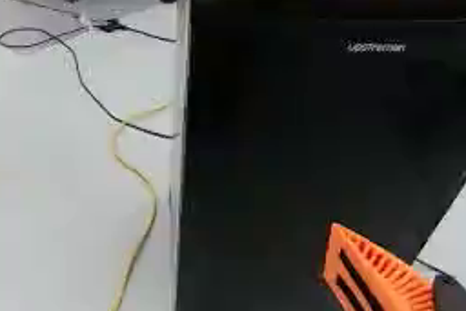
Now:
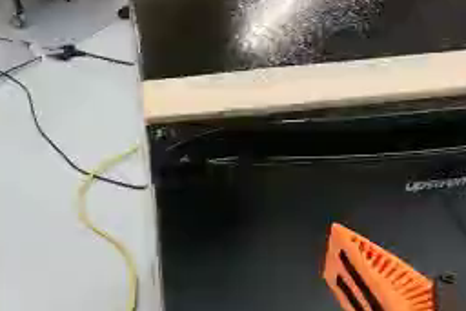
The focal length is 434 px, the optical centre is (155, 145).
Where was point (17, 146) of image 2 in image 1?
[62, 95]
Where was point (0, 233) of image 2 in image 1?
[44, 158]
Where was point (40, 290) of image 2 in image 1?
[75, 202]
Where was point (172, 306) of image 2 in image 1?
[189, 144]
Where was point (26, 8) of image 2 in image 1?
out of view
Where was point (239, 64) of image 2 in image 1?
out of view
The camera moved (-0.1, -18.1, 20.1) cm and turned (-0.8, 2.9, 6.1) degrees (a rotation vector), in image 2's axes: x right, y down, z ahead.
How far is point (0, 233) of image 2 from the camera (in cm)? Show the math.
In image 1: (44, 158)
Lens distortion: small
Corrected for the turn = (44, 158) rotated by (0.8, -2.9, -6.1) degrees = (22, 165)
Disparity in y = 165 - 233 = -68 px
Pixels from centre = 165 - 145 = 20 px
Depth = (focal length * move down - pixels from centre * move ahead) / disparity = (434 * (-18.1) - 20 * 20.1) / (-68) = (-7855.4 - 402) / (-68) = -8257.4 / (-68) = 121.4 cm
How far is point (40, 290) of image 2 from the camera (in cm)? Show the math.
In image 1: (75, 202)
Lens distortion: small
Corrected for the turn = (75, 202) rotated by (0.8, -2.9, -6.1) degrees = (59, 206)
Disparity in y = 206 - 290 = -84 px
Pixels from centre = 206 - 145 = 61 px
Depth = (focal length * move down - pixels from centre * move ahead) / disparity = (434 * (-18.1) - 61 * 20.1) / (-84) = (-7855.4 - 1226.1) / (-84) = -9081.5 / (-84) = 108.1 cm
